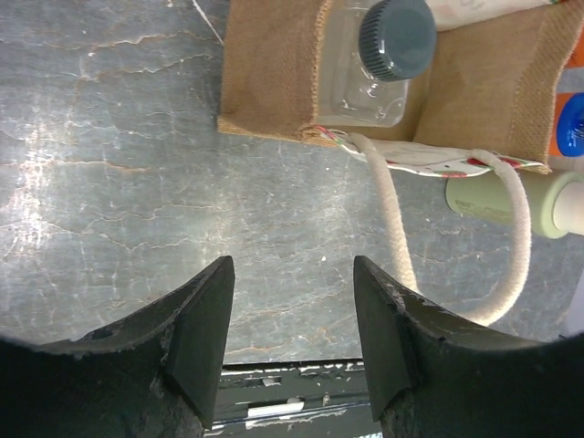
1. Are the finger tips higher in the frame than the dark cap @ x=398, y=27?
No.
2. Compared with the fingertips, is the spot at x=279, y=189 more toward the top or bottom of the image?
The spot at x=279, y=189 is nearer the top of the image than the fingertips.
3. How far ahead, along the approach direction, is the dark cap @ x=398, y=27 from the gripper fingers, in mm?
79 millimeters forward.
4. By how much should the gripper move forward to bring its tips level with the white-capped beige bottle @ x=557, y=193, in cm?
Around 14.7 centimeters to go.
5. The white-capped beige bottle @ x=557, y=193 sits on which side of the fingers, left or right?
Right for the white-capped beige bottle @ x=557, y=193.
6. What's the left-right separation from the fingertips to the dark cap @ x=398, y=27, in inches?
1.8 inches right, approximately.
